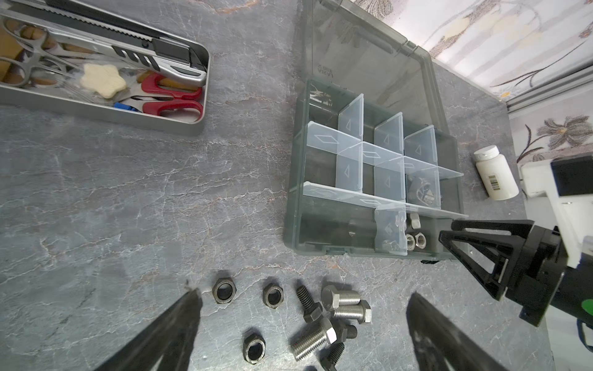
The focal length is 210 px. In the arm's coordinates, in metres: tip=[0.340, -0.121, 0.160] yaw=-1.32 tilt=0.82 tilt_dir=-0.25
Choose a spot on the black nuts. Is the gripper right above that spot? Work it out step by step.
Black nuts: at (225, 291)
Where the gripper would land: (238, 262)
Offset right in the picture ≈ -0.013 m
Offset up in the picture ≈ -0.026 m
Picture right, in the arm's axes = (cos(yaw), sin(yaw)) = (cos(-1.32), sin(-1.32)) = (0.248, -0.969)
Picture up, in the arm's axes = (-sin(yaw), cos(yaw)) = (0.969, 0.248)
Move = offset right · picture right + offset up · picture up = -0.013 · (0.248, -0.969) + (-0.026) · (0.969, 0.248) = (-0.028, 0.006) m
New position = tip + move = (0.340, -0.121) + (-0.028, 0.006) = (0.312, -0.115) m
Distance to move = √((-0.028)² + 0.006²) = 0.029 m
Lined up (within 0.02 m)? 0.029 ≥ 0.02, so no
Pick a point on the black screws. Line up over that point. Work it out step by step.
Black screws: at (308, 301)
Where the gripper would land: (238, 262)
Offset right in the picture ≈ 0.076 m
Offset up in the picture ≈ -0.042 m
Picture right, in the arm's axes = (cos(yaw), sin(yaw)) = (cos(-1.32), sin(-1.32)) = (0.248, -0.969)
Picture up, in the arm's axes = (-sin(yaw), cos(yaw)) = (0.969, 0.248)
Move = offset right · picture right + offset up · picture up = 0.076 · (0.248, -0.969) + (-0.042) · (0.969, 0.248) = (-0.022, -0.084) m
New position = tip + move = (0.340, -0.121) + (-0.022, -0.084) = (0.318, -0.205) m
Distance to move = √((-0.022)² + (-0.084)²) = 0.087 m
Lined up to begin with (within 0.02 m)? 0.087 ≥ 0.02, so no
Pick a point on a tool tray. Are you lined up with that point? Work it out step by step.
Tool tray: at (179, 126)
Where the gripper would land: (238, 262)
Offset right in the picture ≈ -0.069 m
Offset up in the picture ≈ 0.125 m
Picture right, in the arm's axes = (cos(yaw), sin(yaw)) = (cos(-1.32), sin(-1.32)) = (0.248, -0.969)
Picture up, in the arm's axes = (-sin(yaw), cos(yaw)) = (0.969, 0.248)
Move = offset right · picture right + offset up · picture up = -0.069 · (0.248, -0.969) + 0.125 · (0.969, 0.248) = (0.104, 0.098) m
New position = tip + move = (0.340, -0.121) + (0.104, 0.098) = (0.444, -0.023) m
Distance to move = √(0.104² + 0.098²) = 0.143 m
Lined up (within 0.02 m)? 0.143 ≥ 0.02, so no
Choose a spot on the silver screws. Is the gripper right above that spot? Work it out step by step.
Silver screws: at (343, 300)
Where the gripper would land: (238, 262)
Offset right in the picture ≈ 0.122 m
Offset up in the picture ≈ -0.046 m
Picture right, in the arm's axes = (cos(yaw), sin(yaw)) = (cos(-1.32), sin(-1.32)) = (0.248, -0.969)
Picture up, in the arm's axes = (-sin(yaw), cos(yaw)) = (0.969, 0.248)
Move = offset right · picture right + offset up · picture up = 0.122 · (0.248, -0.969) + (-0.046) · (0.969, 0.248) = (-0.014, -0.130) m
New position = tip + move = (0.340, -0.121) + (-0.014, -0.130) = (0.326, -0.251) m
Distance to move = √((-0.014)² + (-0.130)²) = 0.131 m
Lined up (within 0.02 m)? 0.131 ≥ 0.02, so no
